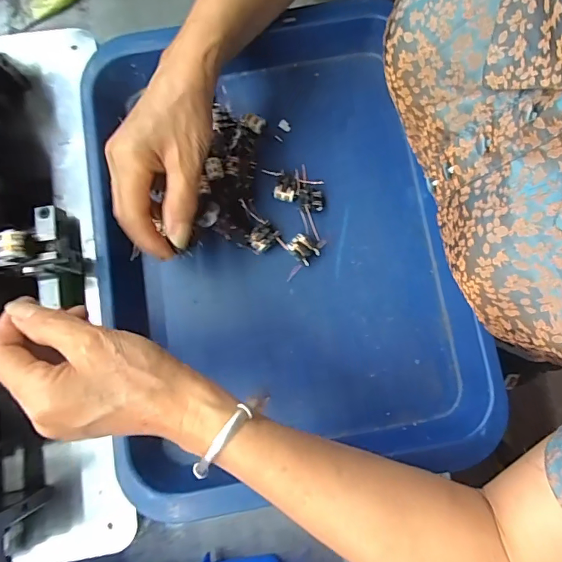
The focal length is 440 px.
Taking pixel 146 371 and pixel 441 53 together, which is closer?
pixel 441 53

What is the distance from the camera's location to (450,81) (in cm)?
22.6

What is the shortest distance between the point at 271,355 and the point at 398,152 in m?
0.209

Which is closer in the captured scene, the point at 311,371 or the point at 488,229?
the point at 488,229

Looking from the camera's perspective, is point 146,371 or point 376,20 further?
point 376,20

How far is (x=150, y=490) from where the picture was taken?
1.098 ft

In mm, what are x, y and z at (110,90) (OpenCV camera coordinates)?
(-149, -169, 400)

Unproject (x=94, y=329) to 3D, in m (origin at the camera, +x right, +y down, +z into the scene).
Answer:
(-0.102, 0.026, 0.258)

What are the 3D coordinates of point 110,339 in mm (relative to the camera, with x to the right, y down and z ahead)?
(-93, 31, 256)

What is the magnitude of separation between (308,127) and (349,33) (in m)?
0.089

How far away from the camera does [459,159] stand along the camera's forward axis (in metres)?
0.244

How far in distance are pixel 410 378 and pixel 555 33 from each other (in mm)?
267

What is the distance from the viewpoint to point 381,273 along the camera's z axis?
1.235ft

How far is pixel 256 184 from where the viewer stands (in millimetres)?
386

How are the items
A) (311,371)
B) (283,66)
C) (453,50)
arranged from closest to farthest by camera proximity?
(453,50) < (311,371) < (283,66)

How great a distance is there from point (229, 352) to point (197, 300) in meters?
0.051

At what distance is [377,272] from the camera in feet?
1.236

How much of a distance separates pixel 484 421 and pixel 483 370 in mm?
37

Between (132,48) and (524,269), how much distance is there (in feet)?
1.177

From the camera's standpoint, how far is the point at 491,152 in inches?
8.74

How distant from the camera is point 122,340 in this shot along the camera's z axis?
0.258 metres

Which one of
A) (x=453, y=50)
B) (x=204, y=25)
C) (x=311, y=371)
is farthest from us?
(x=311, y=371)

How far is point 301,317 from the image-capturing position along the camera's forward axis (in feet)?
1.244
